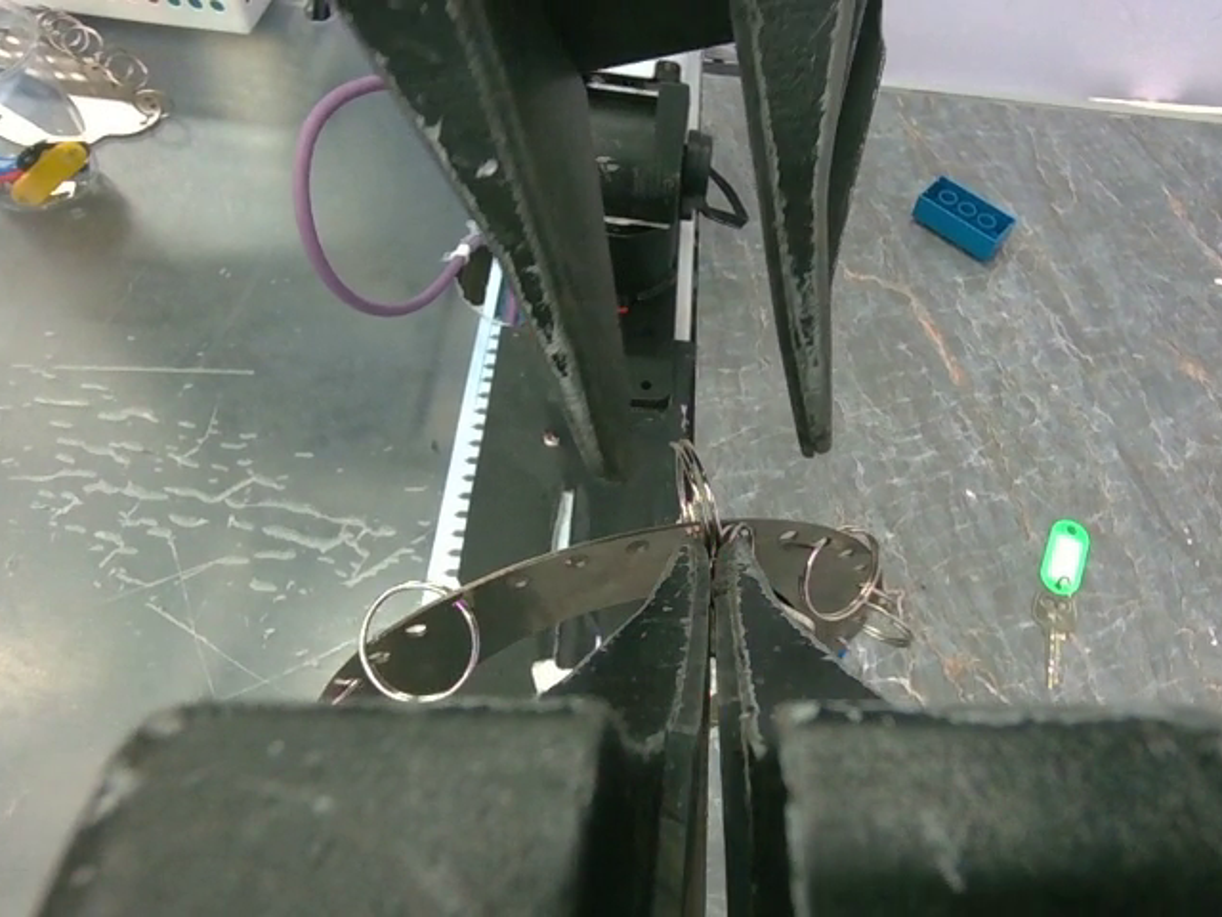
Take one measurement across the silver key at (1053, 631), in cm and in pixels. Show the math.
Actual span ≈ 5.2 cm
Opposite edges: (1053, 595), (1053, 690)
Span in the image = 690 - 595 = 95 px
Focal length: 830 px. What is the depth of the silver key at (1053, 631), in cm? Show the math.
Distance = focal length · actual span / span in the image = 830 · 5.2 / 95 = 45.4 cm
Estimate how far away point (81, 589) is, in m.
0.389
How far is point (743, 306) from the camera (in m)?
0.530
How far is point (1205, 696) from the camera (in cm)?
43.0
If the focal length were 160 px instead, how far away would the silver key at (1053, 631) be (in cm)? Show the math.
Distance = focal length · actual span / span in the image = 160 · 5.2 / 95 = 8.8 cm
